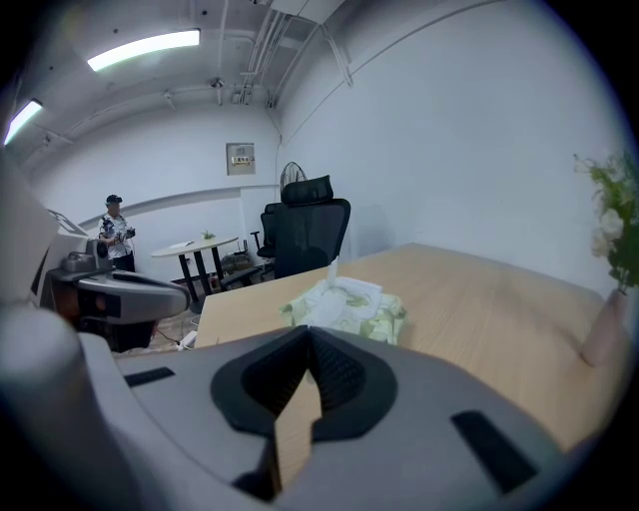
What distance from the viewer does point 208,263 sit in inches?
87.06

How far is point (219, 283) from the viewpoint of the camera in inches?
77.55

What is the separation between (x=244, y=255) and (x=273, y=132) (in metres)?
2.165

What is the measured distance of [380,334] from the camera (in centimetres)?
15.3

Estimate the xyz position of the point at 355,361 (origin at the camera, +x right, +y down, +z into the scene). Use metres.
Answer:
(0.025, 0.064, 0.077)

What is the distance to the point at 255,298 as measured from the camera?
33.8 centimetres

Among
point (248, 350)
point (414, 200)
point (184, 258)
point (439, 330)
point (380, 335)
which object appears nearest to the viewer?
point (248, 350)

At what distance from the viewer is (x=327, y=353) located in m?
0.085

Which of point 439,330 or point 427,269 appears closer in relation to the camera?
point 439,330

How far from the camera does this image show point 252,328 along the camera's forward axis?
0.797 feet

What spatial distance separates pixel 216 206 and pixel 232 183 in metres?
0.449

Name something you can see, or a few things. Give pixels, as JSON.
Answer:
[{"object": "pack", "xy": [349, 307]}]

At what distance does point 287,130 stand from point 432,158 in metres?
2.167

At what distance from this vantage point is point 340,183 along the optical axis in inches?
48.40

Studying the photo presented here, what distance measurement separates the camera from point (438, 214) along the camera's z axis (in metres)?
0.629

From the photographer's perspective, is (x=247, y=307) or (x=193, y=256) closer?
(x=247, y=307)

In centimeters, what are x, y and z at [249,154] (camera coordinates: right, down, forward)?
(-104.9, -161.9, 206.9)

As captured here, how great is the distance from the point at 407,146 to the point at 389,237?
1.862 ft
